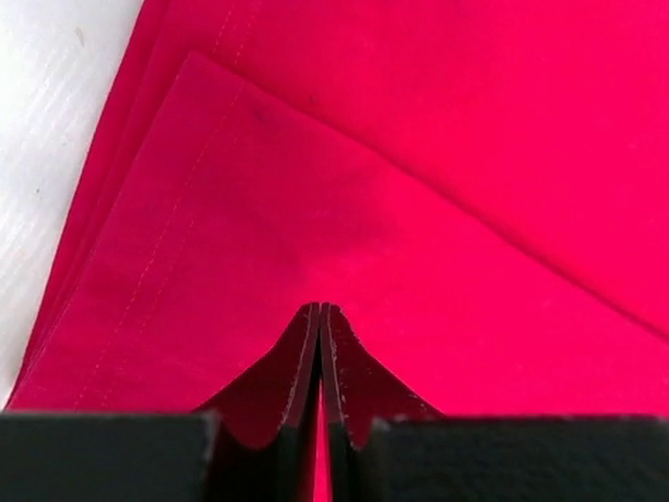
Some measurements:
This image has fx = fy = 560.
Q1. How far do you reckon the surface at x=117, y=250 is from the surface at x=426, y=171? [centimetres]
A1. 9.6

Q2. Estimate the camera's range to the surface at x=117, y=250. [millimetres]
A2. 160

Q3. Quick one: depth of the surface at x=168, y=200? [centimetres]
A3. 16.0

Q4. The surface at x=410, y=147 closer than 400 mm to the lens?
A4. Yes

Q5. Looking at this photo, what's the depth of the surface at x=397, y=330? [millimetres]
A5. 182

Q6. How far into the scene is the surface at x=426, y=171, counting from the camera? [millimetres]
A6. 172

